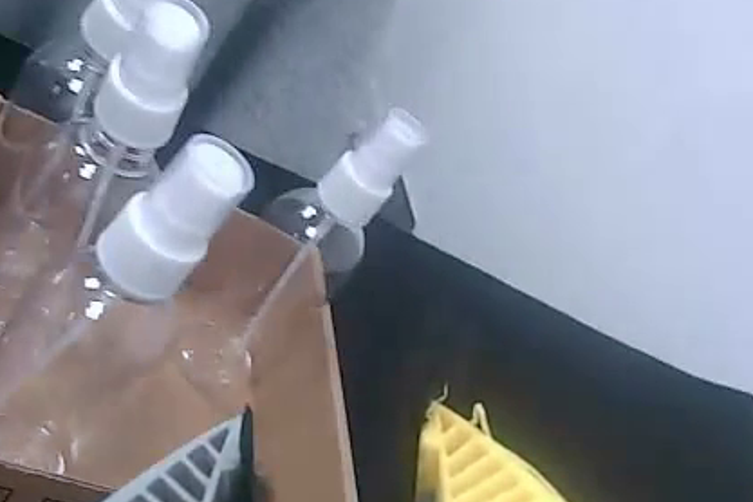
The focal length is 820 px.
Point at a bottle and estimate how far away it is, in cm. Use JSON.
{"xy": [87, 333], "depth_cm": 22.7}
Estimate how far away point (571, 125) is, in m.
1.110
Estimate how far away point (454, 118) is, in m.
1.326
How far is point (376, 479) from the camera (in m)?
0.382
